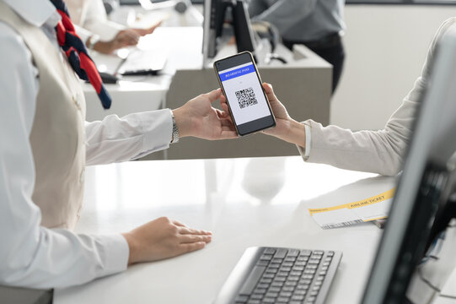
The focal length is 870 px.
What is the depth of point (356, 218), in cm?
147.8
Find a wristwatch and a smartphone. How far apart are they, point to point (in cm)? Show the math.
Wristwatch: pixel (174, 129), depth ≈ 164.5 cm
Smartphone: pixel (244, 94), depth ≈ 161.1 cm
Difference across the image ≈ 14.7 cm
Depth difference = 164.5 − 161.1 = 3.4 cm
Distance = √(difference across the image² + depth difference²) = √(14.7² + 3.4²) = 15.1 cm
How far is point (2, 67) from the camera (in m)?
1.165
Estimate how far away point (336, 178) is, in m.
1.663
